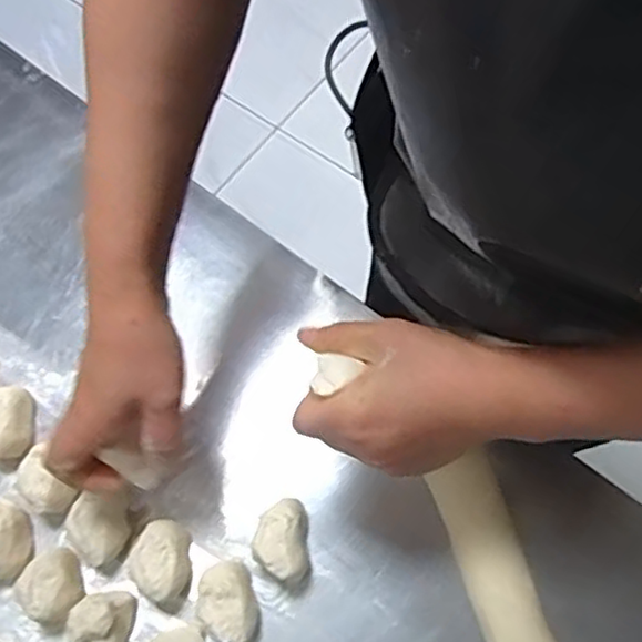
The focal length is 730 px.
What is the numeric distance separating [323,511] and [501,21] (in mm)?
384

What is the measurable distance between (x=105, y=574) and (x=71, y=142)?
1.241ft

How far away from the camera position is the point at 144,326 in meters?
0.428

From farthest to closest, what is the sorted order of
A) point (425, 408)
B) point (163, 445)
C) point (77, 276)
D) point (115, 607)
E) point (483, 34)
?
1. point (77, 276)
2. point (115, 607)
3. point (163, 445)
4. point (425, 408)
5. point (483, 34)

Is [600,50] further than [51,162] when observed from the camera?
No

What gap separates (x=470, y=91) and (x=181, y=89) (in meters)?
0.201

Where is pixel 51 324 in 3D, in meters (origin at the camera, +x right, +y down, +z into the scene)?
(-0.220, 0.004, 0.614)

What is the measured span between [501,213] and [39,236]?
0.468m

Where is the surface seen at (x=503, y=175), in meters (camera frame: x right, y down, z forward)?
(0.072, -0.056, 0.287)

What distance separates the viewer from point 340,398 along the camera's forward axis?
0.392 metres

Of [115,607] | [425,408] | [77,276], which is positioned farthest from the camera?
[77,276]

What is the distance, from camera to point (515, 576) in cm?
48.4

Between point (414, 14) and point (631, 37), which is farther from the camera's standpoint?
point (414, 14)

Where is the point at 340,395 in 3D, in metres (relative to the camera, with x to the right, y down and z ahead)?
(0.011, 0.041, 0.394)

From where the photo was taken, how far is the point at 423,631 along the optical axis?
50.3 cm

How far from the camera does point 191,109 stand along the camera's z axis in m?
0.435

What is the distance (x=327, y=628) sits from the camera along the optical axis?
1.660 ft

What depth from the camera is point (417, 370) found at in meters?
0.382

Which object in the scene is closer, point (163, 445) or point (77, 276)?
point (163, 445)

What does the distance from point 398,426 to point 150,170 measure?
198mm

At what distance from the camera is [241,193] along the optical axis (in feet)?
3.074

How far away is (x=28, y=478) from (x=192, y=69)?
0.307 meters

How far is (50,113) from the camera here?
0.700m
